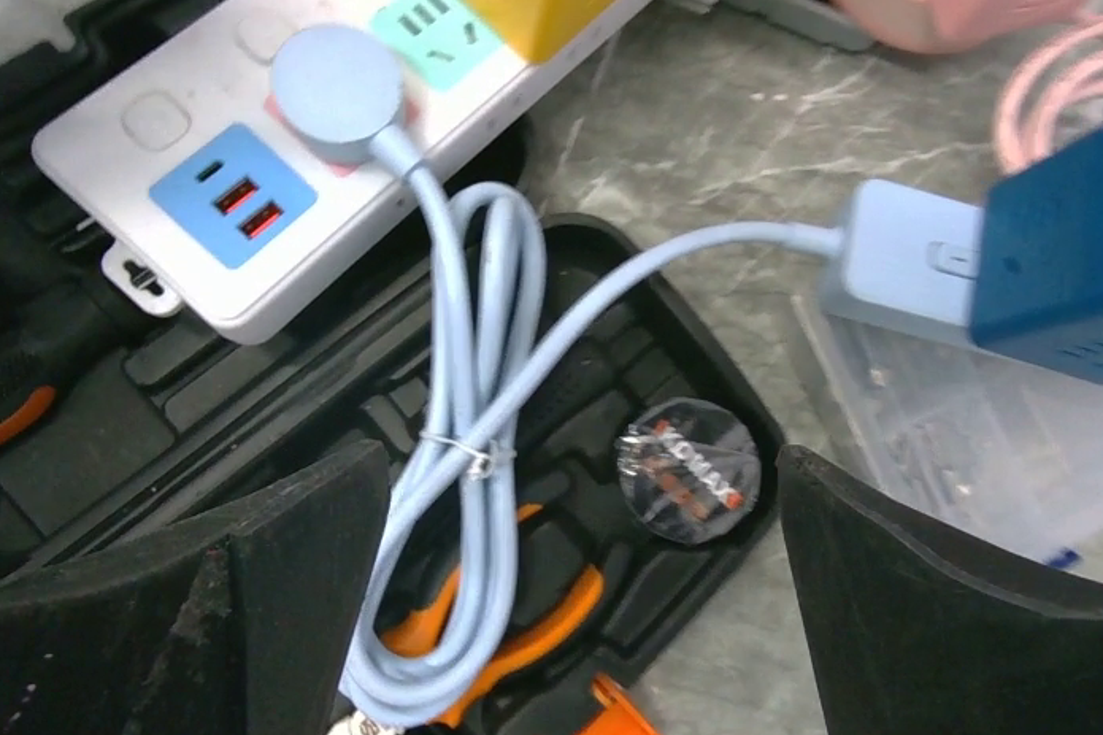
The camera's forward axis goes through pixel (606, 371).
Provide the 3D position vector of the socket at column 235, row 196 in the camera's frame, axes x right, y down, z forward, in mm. (-108, -51, 200)
